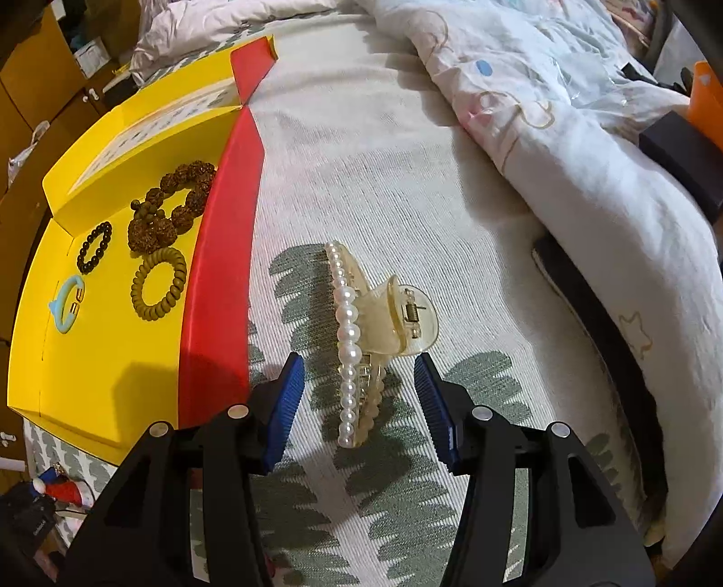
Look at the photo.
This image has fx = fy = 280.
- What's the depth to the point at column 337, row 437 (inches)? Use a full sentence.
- From where the picture was taken, the point at column 337, row 437 is about 5.0 in away.
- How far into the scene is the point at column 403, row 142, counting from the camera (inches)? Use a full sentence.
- The point at column 403, row 142 has a depth from the camera of 8.2 in.
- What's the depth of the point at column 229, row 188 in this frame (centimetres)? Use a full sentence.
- Seen from the camera, the point at column 229, row 188 lies at a depth of 14.6 cm.
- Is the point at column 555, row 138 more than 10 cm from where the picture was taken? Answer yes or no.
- yes
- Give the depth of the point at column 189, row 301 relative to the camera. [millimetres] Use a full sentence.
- The point at column 189, row 301 is at a depth of 99 mm.
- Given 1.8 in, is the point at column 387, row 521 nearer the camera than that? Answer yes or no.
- no
